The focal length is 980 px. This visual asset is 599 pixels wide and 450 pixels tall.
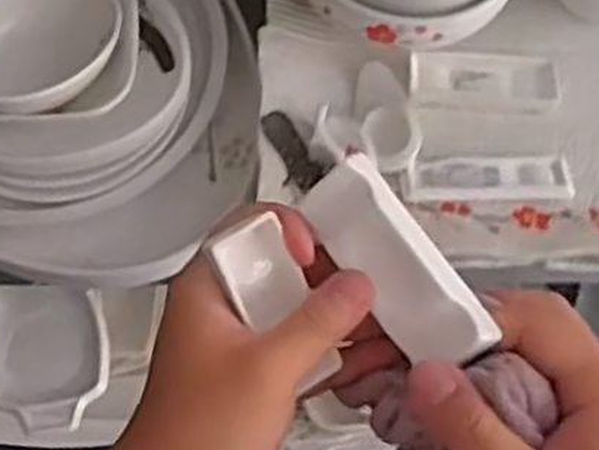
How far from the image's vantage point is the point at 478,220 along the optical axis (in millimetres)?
612

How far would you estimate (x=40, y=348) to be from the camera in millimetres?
846

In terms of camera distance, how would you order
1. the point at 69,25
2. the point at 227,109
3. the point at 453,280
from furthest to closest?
1. the point at 227,109
2. the point at 69,25
3. the point at 453,280

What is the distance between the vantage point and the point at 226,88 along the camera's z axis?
0.676m

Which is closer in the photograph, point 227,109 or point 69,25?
point 69,25

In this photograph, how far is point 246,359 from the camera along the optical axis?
0.386m

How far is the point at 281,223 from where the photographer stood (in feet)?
1.337

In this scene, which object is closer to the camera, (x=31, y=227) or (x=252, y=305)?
(x=252, y=305)

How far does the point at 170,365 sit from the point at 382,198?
0.361 feet

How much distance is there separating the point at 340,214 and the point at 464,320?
0.222 feet

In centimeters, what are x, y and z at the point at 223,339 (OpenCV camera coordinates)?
(-3.0, 4.5, 39.0)

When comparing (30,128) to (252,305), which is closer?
(252,305)

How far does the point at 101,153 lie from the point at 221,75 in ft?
0.326

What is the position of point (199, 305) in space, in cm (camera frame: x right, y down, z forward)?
(-4.1, 3.3, 39.8)

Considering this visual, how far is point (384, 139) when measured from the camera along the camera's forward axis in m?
0.619

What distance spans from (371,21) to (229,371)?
30.0 centimetres

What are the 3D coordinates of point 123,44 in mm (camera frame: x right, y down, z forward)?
(-111, -113, 609)

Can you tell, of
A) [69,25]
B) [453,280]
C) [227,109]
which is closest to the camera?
[453,280]

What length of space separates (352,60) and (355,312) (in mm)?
295

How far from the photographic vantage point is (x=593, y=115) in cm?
66.2

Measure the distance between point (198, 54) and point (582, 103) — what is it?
0.262m

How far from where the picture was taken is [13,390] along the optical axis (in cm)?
83.9

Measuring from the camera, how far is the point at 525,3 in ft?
2.256
